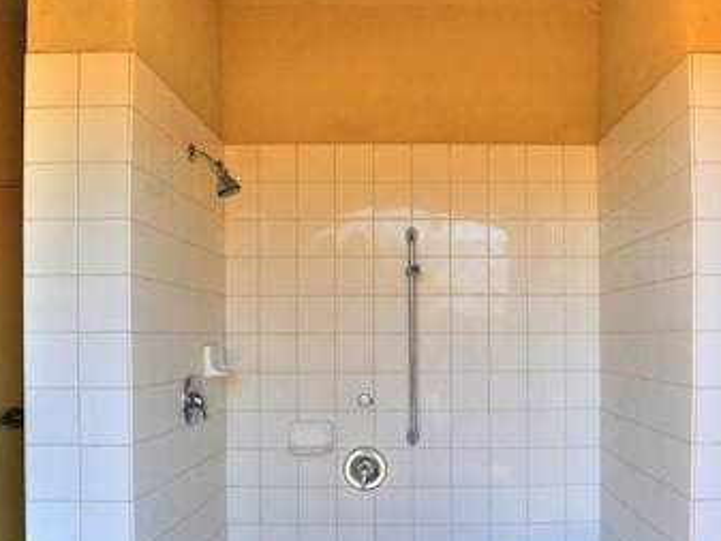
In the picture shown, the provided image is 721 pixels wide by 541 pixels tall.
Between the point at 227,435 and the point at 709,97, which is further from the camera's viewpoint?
the point at 227,435

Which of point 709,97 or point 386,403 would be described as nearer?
point 709,97

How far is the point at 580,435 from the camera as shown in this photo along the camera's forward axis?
7.95ft

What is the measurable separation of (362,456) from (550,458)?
710 millimetres

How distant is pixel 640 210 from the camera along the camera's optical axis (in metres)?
2.06

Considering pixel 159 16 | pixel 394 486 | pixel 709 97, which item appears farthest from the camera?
pixel 394 486

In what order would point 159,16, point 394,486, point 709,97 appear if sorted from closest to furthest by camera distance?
point 709,97
point 159,16
point 394,486

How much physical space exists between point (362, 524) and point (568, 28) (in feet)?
6.64

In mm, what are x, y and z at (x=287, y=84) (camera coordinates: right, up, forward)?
(-265, 692, 2648)

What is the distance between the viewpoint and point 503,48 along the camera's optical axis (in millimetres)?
2601

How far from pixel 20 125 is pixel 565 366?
2.39m

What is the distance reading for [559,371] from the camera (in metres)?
2.45

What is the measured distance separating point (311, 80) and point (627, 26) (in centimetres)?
114

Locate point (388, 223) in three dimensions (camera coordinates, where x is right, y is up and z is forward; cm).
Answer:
(11, 17, 257)

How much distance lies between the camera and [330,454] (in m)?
2.49

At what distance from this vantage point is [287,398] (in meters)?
2.53

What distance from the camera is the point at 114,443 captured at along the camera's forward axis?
1707 mm

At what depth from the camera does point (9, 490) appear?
2.84 m

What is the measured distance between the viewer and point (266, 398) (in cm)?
253

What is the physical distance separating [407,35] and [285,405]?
1.47 m

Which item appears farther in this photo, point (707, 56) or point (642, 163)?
point (642, 163)

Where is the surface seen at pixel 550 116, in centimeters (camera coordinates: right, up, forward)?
(73, 58, 257)

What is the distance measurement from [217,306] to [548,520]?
1465mm
